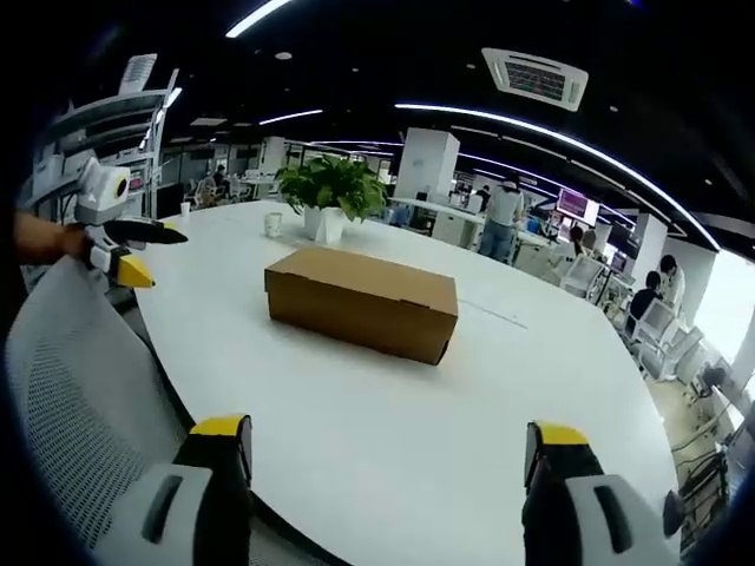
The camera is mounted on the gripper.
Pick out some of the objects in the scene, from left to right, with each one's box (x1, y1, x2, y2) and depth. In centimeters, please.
1. white office chair: [229, 177, 243, 199]; 455.5 cm
2. white mug: [264, 212, 282, 238]; 78.0 cm
3. brown cardboard box: [265, 248, 458, 364]; 33.6 cm
4. green potted plant: [276, 156, 386, 244]; 66.4 cm
5. white office chair: [467, 195, 484, 215]; 489.6 cm
6. computer monitor: [556, 189, 599, 226]; 237.2 cm
7. white office chair: [559, 255, 605, 298]; 211.4 cm

